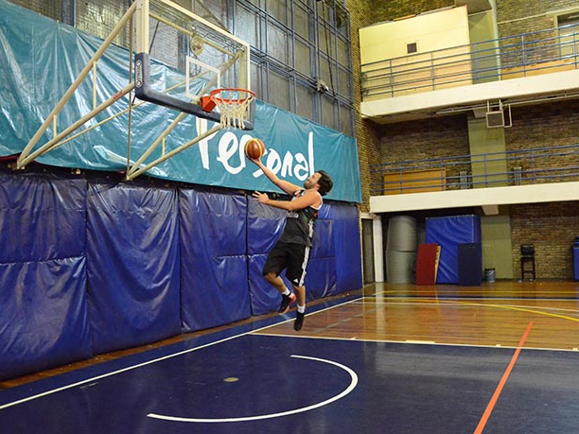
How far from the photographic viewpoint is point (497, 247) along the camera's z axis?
43.4ft

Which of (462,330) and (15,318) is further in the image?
(462,330)

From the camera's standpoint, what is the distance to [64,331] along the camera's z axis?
5168 millimetres

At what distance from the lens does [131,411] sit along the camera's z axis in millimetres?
3613

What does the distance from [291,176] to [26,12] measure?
221 inches

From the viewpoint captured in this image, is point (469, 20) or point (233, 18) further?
point (469, 20)

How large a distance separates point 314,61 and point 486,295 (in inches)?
255

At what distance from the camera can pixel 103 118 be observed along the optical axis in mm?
5819

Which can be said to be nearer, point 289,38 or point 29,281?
point 29,281

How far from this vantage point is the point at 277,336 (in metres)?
6.45

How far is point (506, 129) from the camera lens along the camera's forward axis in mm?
13340

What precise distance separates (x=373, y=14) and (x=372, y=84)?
9.32ft

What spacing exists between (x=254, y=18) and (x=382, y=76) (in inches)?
215

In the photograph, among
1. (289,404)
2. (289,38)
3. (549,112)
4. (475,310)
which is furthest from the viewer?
(549,112)

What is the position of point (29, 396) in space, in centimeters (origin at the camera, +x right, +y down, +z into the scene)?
(-217, 150, 408)

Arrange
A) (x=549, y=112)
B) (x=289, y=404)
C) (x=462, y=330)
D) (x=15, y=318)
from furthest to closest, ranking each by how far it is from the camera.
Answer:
(x=549, y=112) > (x=462, y=330) > (x=15, y=318) > (x=289, y=404)

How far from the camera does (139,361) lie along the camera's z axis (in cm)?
522

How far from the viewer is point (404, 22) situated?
1360 centimetres

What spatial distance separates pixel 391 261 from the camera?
44.7 ft

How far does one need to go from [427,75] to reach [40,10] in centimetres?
1037

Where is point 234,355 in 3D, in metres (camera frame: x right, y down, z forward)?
(-0.62, 1.54, 5.41)

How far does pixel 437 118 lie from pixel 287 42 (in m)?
5.86

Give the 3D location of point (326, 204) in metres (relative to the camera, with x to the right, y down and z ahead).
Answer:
(0.86, -0.28, 11.13)
